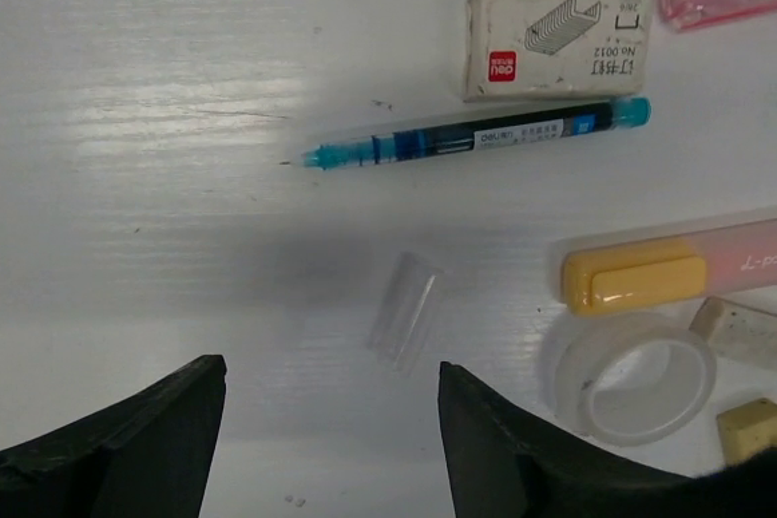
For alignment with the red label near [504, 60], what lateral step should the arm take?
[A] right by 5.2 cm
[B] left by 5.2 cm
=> A
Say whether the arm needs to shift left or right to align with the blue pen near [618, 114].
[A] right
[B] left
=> A
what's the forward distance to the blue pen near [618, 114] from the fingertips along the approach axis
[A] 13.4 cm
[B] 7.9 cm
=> B
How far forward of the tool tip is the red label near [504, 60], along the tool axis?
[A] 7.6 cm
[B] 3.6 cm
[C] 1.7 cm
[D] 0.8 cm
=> A
